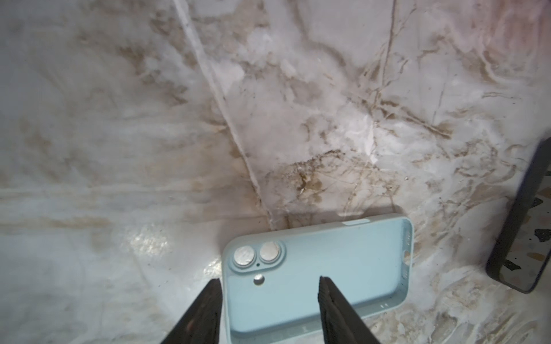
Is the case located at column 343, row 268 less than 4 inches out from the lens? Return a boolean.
false

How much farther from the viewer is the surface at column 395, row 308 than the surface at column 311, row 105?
approx. 1.8 inches

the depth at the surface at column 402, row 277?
approx. 6.6 inches

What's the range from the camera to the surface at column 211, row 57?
approx. 4.4 inches

